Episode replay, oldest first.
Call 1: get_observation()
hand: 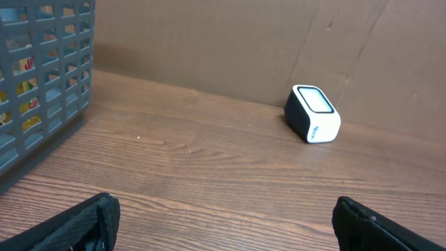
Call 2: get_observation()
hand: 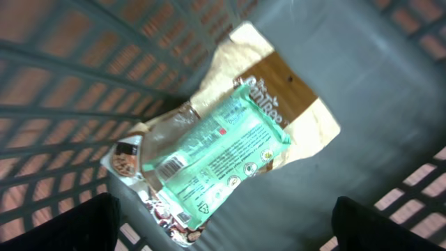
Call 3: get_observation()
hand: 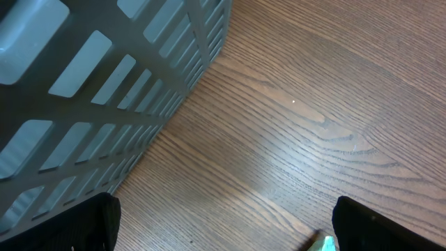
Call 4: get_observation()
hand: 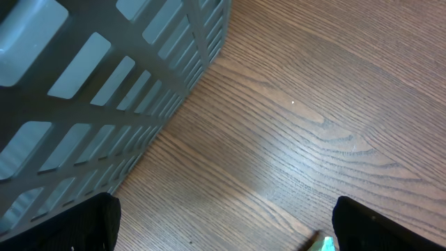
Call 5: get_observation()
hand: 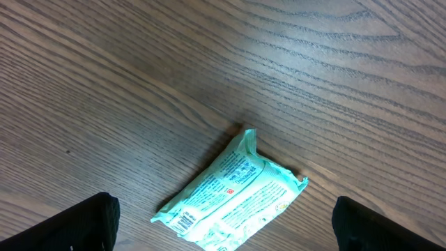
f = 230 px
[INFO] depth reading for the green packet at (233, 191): 18cm
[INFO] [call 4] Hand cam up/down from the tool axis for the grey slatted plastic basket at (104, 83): Up
